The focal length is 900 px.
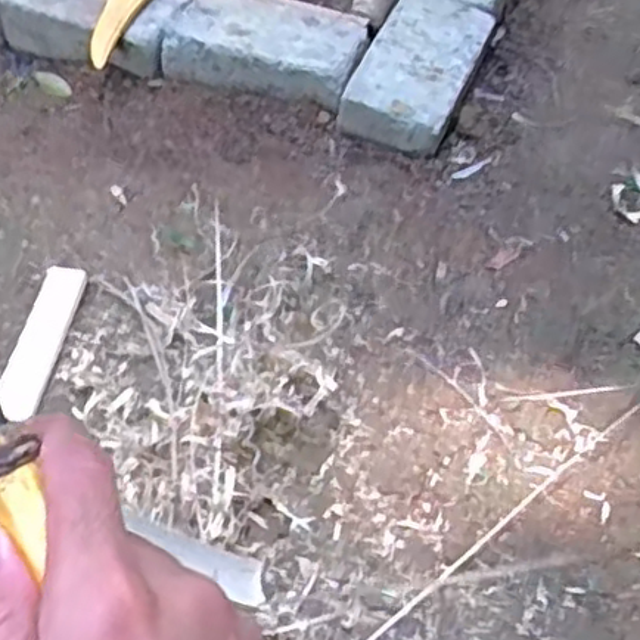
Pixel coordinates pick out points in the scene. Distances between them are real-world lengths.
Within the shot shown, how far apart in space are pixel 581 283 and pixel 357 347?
220 millimetres

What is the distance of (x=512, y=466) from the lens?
733 mm

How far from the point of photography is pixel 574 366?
2.578ft

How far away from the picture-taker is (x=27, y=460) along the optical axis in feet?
0.77

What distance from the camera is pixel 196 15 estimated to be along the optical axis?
3.227 ft

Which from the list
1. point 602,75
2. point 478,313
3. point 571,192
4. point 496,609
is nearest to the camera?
point 496,609

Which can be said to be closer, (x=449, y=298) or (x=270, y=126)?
(x=449, y=298)

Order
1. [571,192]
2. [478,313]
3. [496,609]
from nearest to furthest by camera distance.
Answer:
[496,609] → [478,313] → [571,192]

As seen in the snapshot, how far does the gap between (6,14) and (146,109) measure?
21.6cm

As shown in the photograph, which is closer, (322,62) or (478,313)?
(478,313)

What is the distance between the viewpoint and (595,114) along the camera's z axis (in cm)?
99.4

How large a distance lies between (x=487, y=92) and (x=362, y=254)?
0.896 ft

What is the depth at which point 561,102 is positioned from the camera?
1003mm

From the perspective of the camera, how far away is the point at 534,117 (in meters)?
0.98

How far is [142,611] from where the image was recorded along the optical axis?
0.642 feet

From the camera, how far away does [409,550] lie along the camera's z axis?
686 millimetres

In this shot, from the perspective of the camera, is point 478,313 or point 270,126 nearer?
point 478,313

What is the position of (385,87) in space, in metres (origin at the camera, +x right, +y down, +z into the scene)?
(0.066, -0.235, 0.918)

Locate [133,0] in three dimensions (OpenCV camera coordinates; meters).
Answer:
(-0.203, -0.347, 0.975)

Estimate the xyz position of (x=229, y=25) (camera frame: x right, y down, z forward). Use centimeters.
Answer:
(-9.8, -31.6, 96.8)

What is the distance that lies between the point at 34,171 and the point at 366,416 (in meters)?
0.47

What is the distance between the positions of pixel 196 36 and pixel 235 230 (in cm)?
23.3

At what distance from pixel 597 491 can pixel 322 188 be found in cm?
39.2
